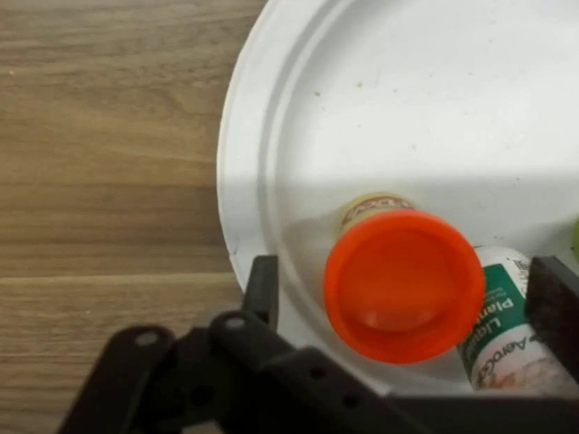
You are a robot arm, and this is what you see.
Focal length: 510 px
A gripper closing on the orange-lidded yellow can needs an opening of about 5.1 cm.
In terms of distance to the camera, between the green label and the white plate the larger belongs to the white plate.
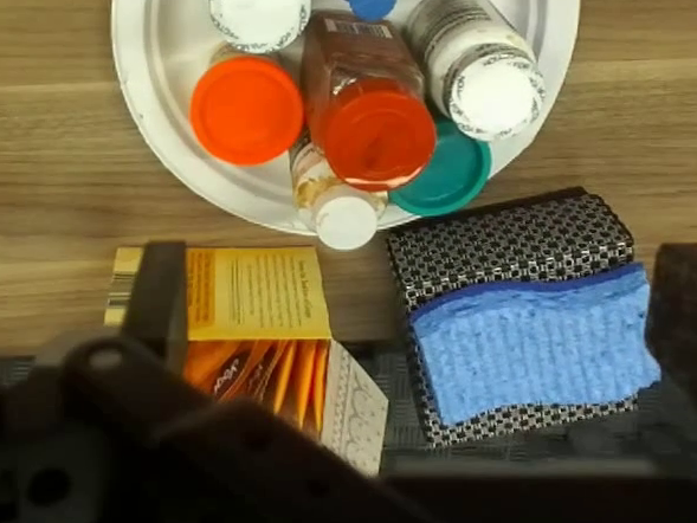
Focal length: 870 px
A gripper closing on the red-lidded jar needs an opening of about 5.0 cm.
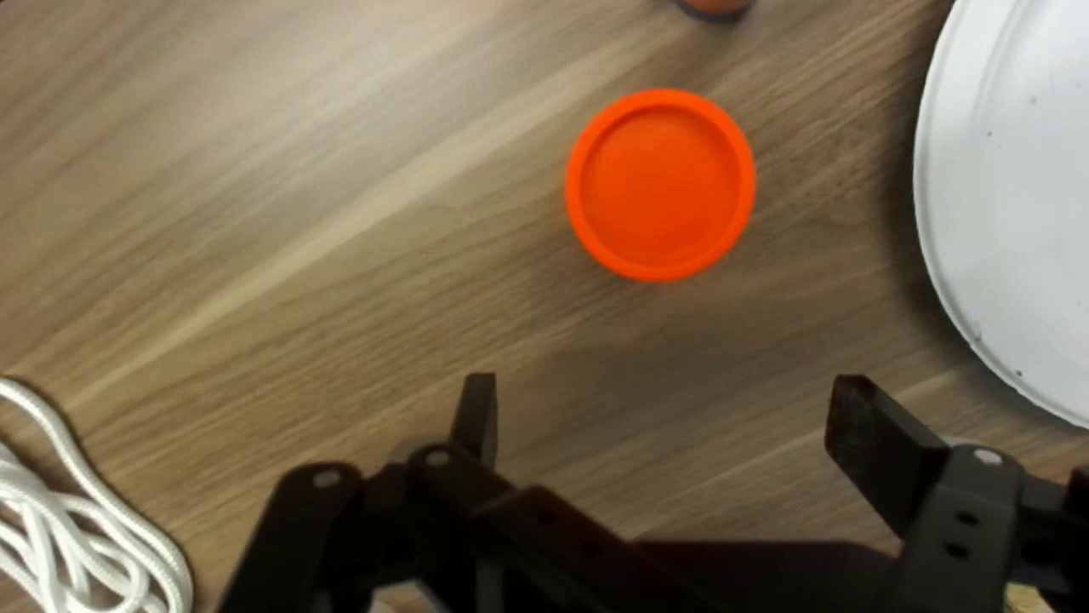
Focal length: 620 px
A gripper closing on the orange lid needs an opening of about 5.0 cm.
